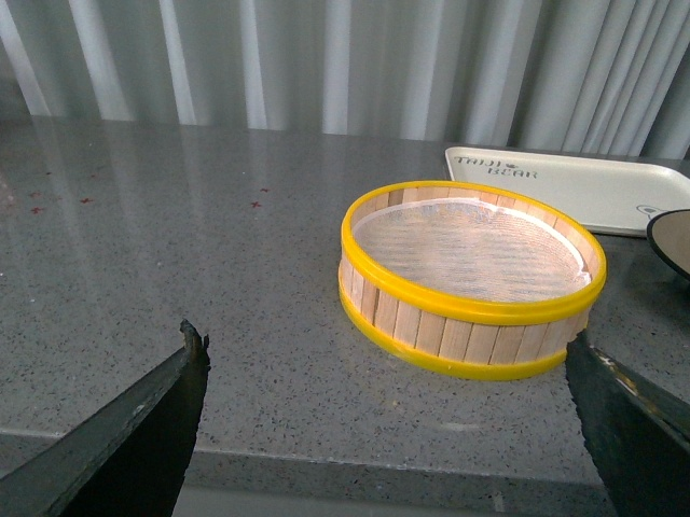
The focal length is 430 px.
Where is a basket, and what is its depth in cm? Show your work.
Location: (446, 333)
Endpoints: (342, 252), (589, 307)
Apparent span = √((589 - 342)² + (307 - 252)²) = 253 px
True span ≈ 18.4 cm
Distance from the camera = focal length × true span / apparent span = 430 × 18.4 / 253 = 31.3 cm
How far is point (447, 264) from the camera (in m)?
0.387
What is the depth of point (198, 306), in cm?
36.4
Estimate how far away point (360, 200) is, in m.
0.405
